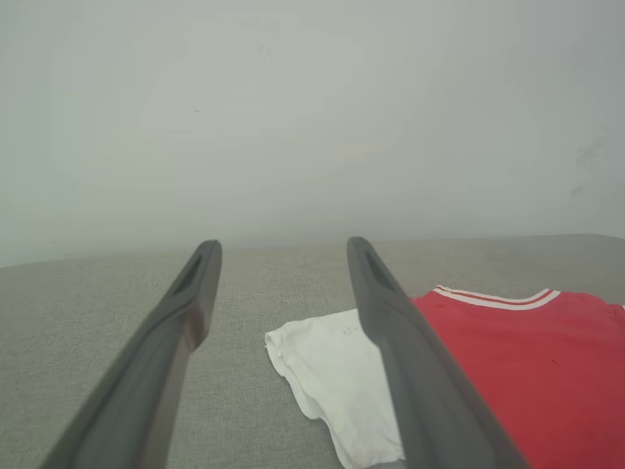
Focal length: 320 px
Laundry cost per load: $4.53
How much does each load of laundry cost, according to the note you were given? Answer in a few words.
$4.53 per load

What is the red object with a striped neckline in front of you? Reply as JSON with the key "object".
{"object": "shirt"}

how far away is the garment @ x=535, y=371 from the camera in this shot
Report lengths in mm. Number only.
285

If you measured straight from the garment @ x=535, y=371 to point x=370, y=415 with a ruler, what would you get? Report lengths in mm. Number only.
160

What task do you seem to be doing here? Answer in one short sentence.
I seem to be handling clothes laid on a grey surface, perhaps to fold or sort them.

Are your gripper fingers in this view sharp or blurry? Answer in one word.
Blurry

So how far away from us is point x=592, y=366 in this picture? Report lengths in mm. Number only.
293

